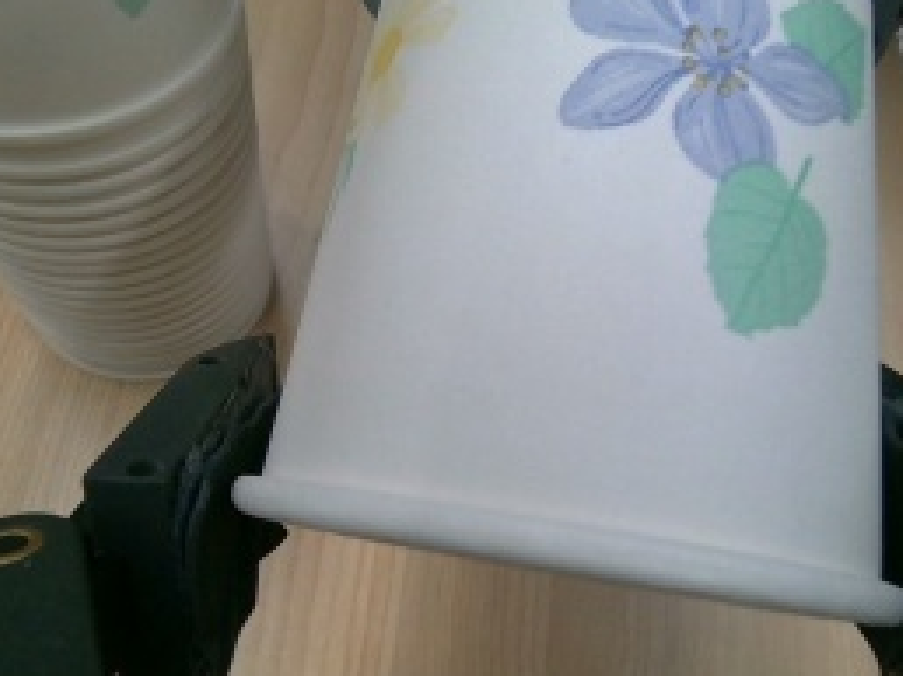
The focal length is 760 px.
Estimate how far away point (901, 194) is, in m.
0.29
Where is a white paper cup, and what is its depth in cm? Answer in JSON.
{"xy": [586, 373], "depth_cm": 6.9}
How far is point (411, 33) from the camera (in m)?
0.08
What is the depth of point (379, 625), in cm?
20.1
